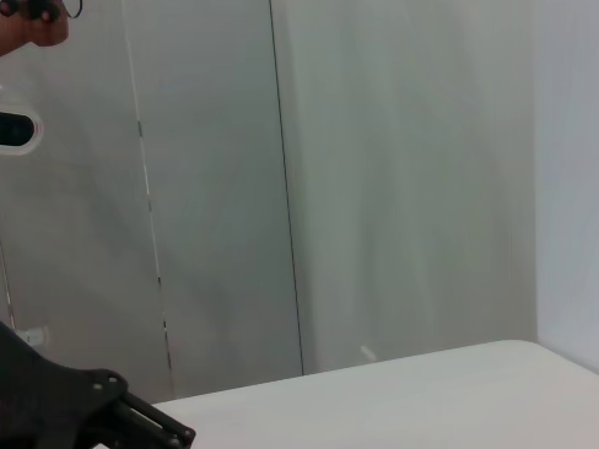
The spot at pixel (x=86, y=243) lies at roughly 193 centimeters from the camera.
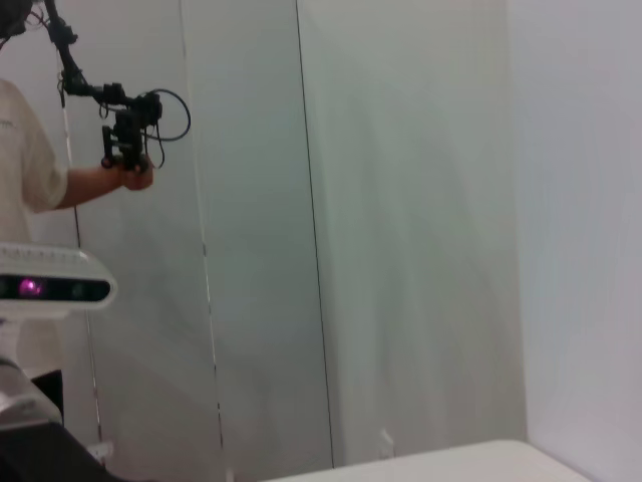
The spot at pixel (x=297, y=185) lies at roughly 194 centimeters from the camera.
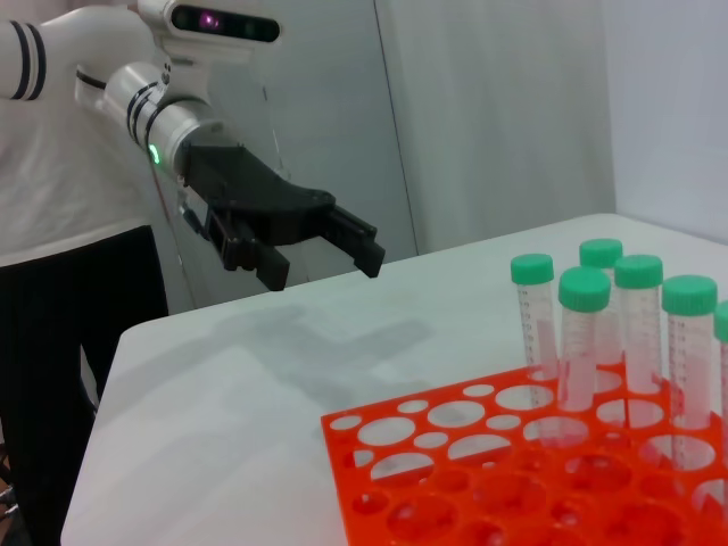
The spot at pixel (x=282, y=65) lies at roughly 199 centimeters from the camera.
